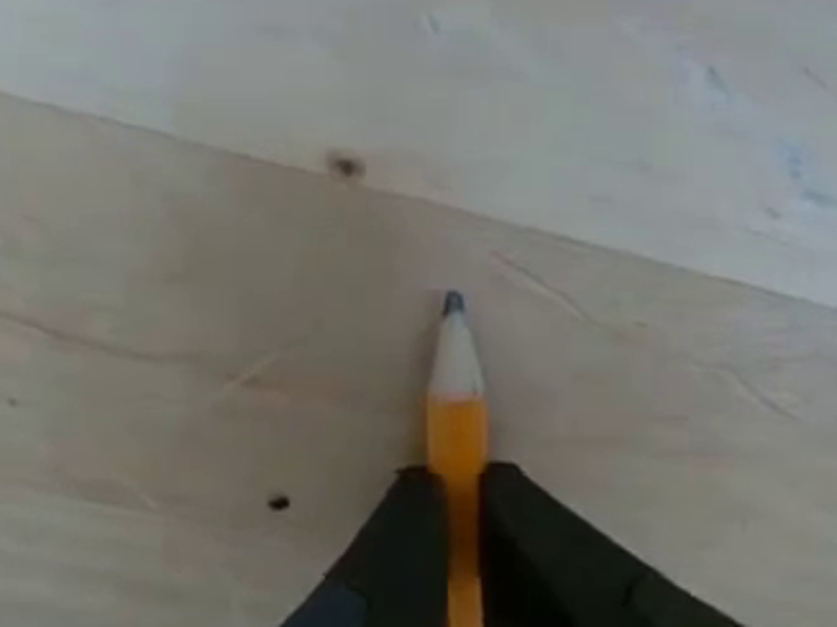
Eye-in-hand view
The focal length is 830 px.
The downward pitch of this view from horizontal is 81°.
